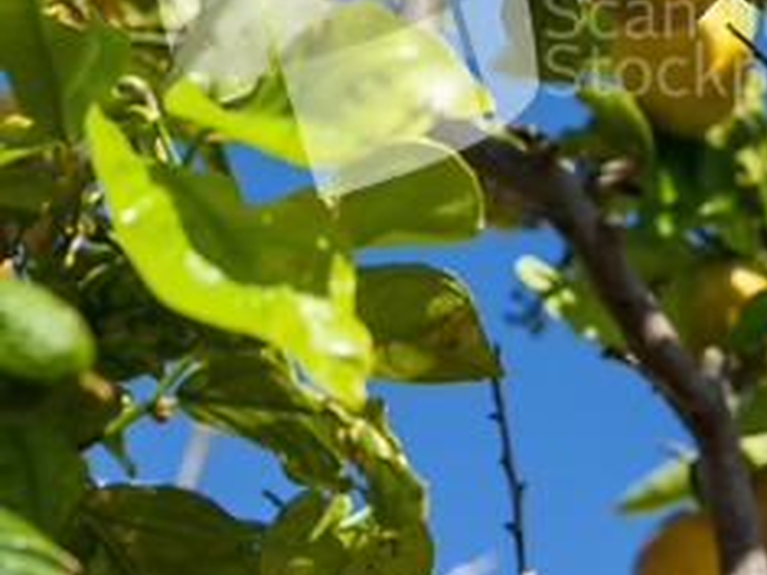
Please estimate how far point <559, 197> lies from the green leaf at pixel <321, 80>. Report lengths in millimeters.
582 millimeters.

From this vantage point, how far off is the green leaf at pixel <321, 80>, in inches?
45.0 inches.

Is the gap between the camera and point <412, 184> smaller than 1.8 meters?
Yep.

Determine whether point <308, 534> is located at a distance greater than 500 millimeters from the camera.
Yep.

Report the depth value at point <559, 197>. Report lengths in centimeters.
171.3 centimeters.

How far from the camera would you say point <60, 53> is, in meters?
1.173 meters.

